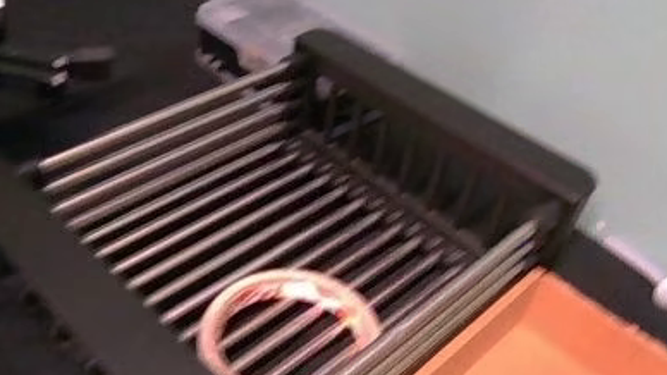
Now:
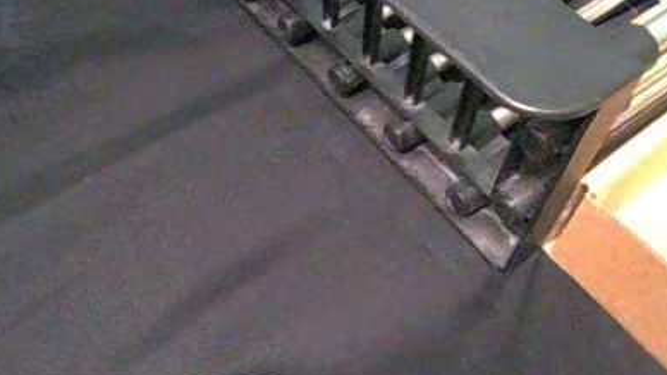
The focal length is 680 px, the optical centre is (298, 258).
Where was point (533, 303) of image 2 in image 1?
out of view
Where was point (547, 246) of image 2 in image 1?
out of view
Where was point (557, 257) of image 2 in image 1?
out of view
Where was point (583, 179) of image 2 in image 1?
out of view
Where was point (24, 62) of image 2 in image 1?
out of view
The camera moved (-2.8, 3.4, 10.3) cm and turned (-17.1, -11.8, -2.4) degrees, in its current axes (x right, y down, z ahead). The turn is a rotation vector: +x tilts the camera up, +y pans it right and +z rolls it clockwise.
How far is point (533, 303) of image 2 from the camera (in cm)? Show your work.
Same point in image 1: out of view, so can't triangulate
Depth by eye ≈ 21.2 cm
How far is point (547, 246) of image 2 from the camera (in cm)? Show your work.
Same point in image 1: out of view, so can't triangulate
Depth by eye ≈ 21.8 cm
